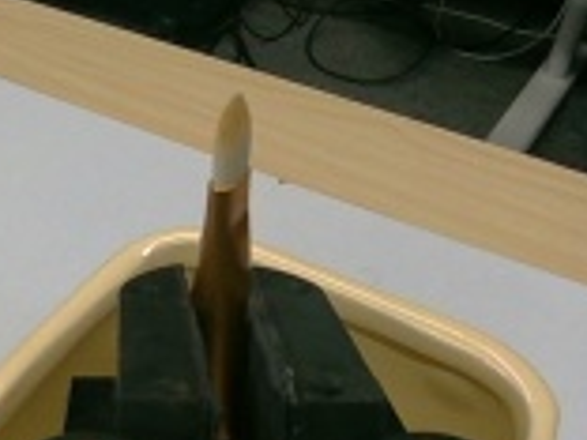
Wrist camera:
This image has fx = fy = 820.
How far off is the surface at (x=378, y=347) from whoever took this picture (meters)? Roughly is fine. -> Somewhere near 0.15 m.
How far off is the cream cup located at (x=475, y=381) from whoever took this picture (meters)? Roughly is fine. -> Somewhere near 0.14 m.
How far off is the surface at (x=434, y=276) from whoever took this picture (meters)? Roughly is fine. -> Somewhere near 0.31 m.
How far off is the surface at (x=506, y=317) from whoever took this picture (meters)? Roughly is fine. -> Somewhere near 0.30 m.
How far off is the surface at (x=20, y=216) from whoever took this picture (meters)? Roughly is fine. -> Somewhere near 0.32 m.
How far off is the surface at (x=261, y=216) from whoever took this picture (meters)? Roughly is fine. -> Somewhere near 0.33 m.
